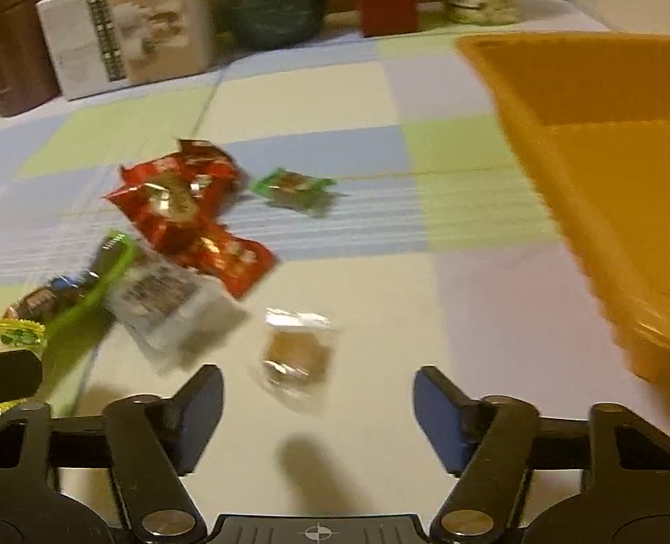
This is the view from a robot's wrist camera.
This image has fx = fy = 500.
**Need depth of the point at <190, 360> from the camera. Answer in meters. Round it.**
0.23

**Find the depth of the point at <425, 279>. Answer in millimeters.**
246

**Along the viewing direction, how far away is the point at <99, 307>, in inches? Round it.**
10

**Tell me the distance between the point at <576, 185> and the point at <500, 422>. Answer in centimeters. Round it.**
13

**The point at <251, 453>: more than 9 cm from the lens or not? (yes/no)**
Yes.

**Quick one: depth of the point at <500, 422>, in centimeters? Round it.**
9

